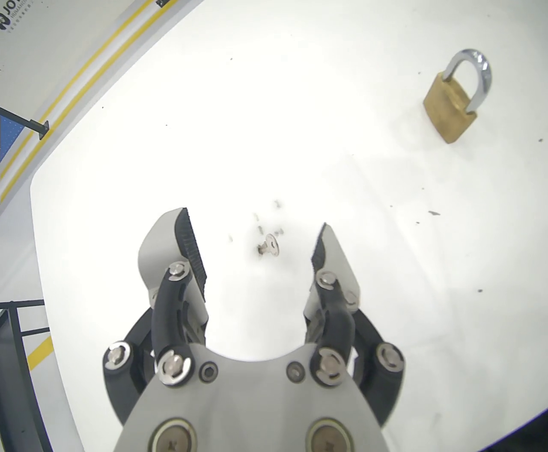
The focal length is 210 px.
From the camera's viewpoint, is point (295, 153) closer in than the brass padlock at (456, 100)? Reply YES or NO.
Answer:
NO
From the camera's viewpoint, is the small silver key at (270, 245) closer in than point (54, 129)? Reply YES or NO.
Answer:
YES
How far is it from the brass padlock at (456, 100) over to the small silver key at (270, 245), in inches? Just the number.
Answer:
6.9
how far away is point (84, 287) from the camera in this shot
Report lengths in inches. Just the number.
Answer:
10.2
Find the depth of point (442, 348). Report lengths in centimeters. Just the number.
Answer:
13.7
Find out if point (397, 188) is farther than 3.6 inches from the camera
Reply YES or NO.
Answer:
YES
